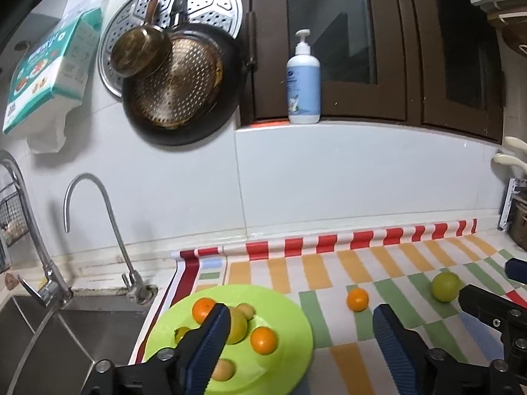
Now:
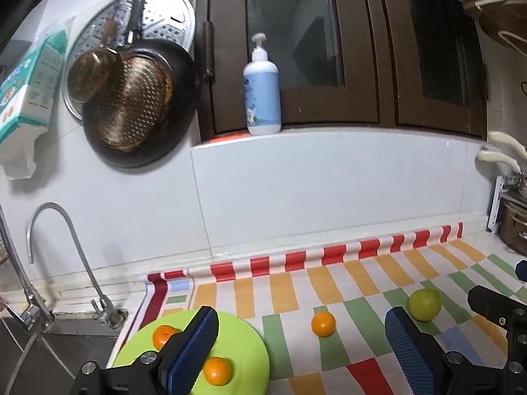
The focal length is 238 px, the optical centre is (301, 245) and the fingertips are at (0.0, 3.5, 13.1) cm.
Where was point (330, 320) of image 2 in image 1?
[364, 296]
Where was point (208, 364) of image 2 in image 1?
[254, 334]
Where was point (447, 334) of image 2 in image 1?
[465, 316]
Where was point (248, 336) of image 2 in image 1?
[289, 309]
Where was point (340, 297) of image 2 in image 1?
[370, 278]
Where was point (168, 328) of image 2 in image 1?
[209, 301]
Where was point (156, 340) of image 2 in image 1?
[197, 312]
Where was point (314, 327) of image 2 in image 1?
[350, 302]
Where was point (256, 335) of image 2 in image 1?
[295, 307]
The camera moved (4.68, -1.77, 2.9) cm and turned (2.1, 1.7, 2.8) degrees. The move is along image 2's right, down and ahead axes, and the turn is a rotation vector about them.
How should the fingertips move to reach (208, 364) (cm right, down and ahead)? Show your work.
Match in image 1: (254, 334)
Lens distortion: too large to triangulate
Depth by eye ≈ 23.0 cm
Right of the camera ≈ -10.6 cm
Down from the camera ≈ 13.5 cm
From the fingertips = (right, down, depth) - fingertips = (-10.6, 13.5, 23.0) - (0.0, 3.5, 13.1) = (-10.6, 10.0, 9.9) cm
Is that point where the fingertips would close? no
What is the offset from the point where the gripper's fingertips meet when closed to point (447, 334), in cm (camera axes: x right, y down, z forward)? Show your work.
Match in image 1: (465, 316)
Lens distortion: too large to triangulate
Depth by eye ≈ 27.4 cm
Right of the camera ≈ 20.5 cm
Down from the camera ≈ 12.6 cm
From the fingertips = (right, down, depth) - fingertips = (20.5, 12.6, 27.4) - (0.0, 3.5, 13.1) = (20.5, 9.1, 14.3) cm
Is that point where the fingertips would close? no
